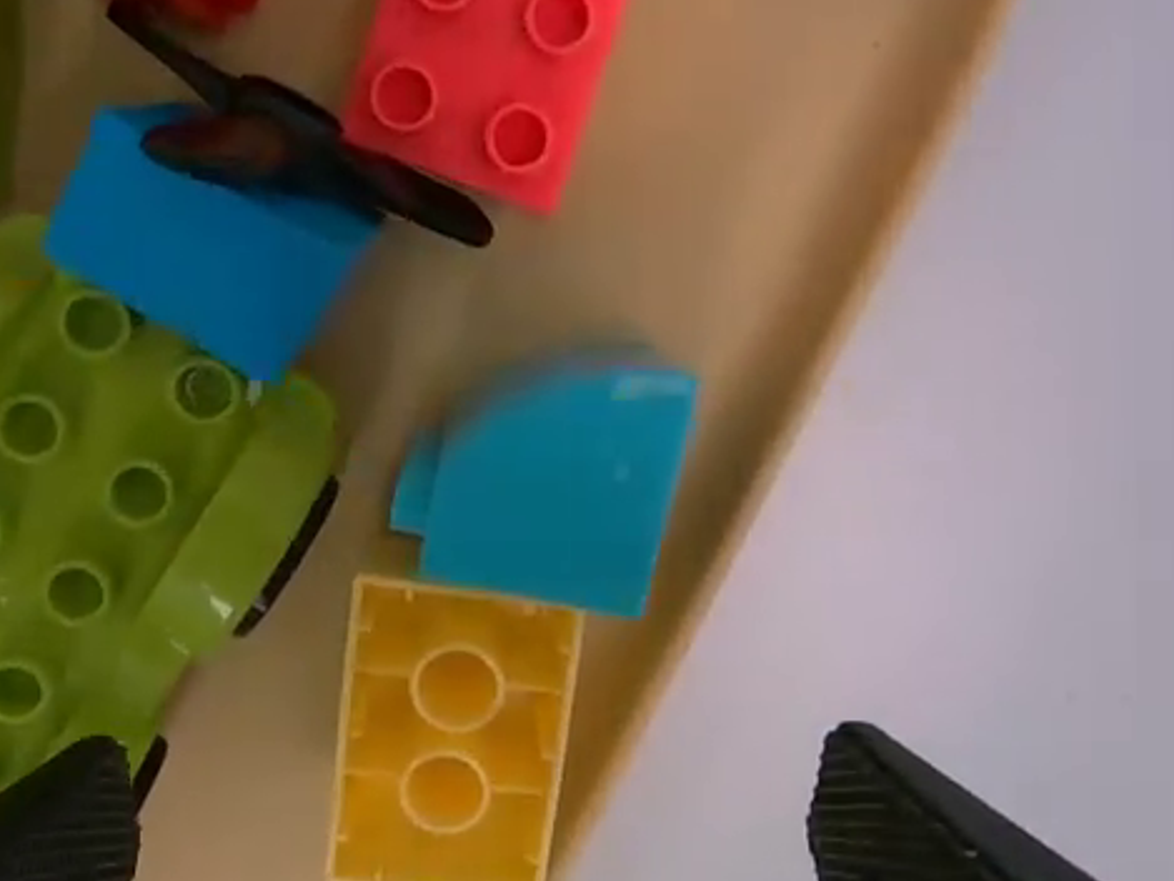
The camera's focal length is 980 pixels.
Could a parallel gripper set to 2 cm close around the teal sloped block at (556, 486)? True or false?
=> False
Now determine: the small yellow block at (454, 742) or the blue block at (209, 246), which is farther from the camera?
=> The small yellow block sits farther back.
